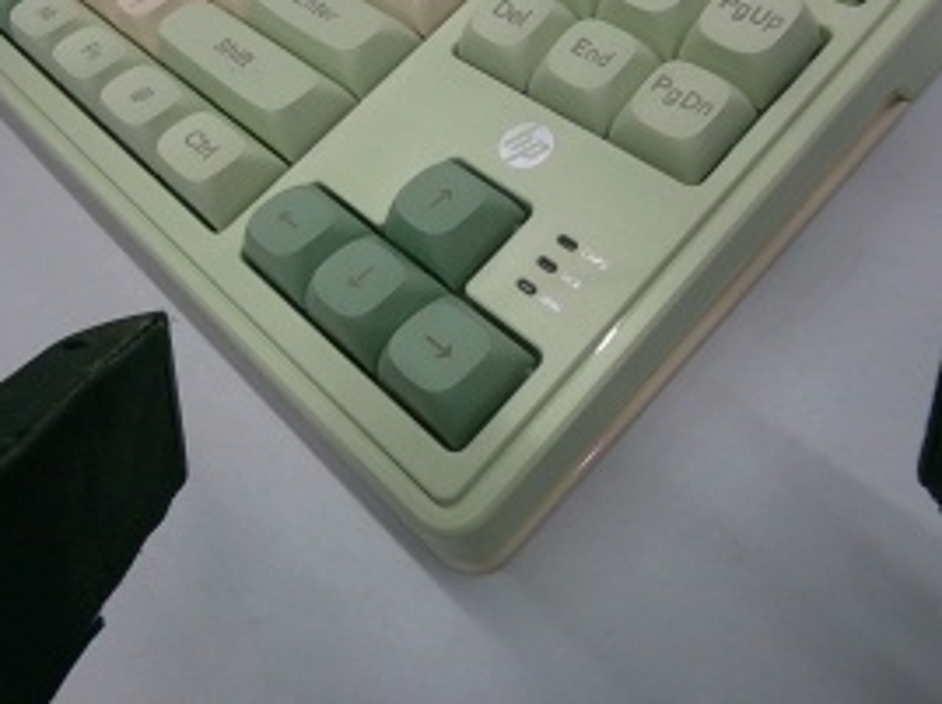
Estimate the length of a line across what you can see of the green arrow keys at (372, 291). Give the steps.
Real span ≈ 1.7 cm
Edge pixels: (330, 334), (405, 260)
Apparent span = √((405 - 330)² + (334 - 260)²) = 105 px
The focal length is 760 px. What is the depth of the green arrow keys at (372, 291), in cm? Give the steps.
Depth = focal length · real span / apparent span = 760 · 1.7 / 105 = 12.3 cm
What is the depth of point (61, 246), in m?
0.177
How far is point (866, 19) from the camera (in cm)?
12.9
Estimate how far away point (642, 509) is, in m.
0.122
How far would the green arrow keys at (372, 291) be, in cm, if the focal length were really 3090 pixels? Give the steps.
Depth = focal length · real span / apparent span = 3090 · 1.7 / 105 = 50.0 cm
